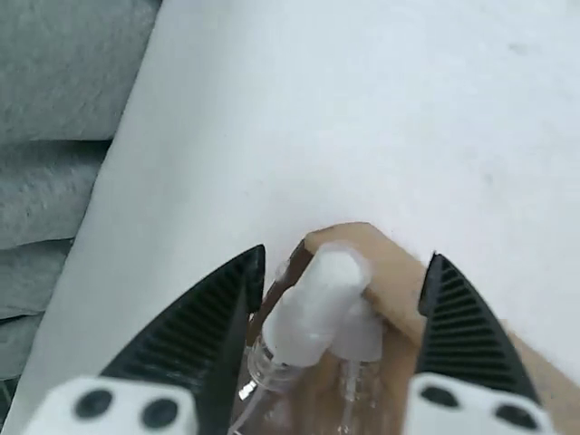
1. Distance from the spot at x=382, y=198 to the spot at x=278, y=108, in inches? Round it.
About 3 inches, straight-line.
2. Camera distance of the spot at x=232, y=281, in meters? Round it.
It's roughly 0.12 meters from the lens.
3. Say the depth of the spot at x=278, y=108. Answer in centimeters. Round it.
21 centimeters or so.
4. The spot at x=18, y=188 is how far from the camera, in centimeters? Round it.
Around 27 centimeters.
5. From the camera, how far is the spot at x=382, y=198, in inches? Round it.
Approximately 7 inches.
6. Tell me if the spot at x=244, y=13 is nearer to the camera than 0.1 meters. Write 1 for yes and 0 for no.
0
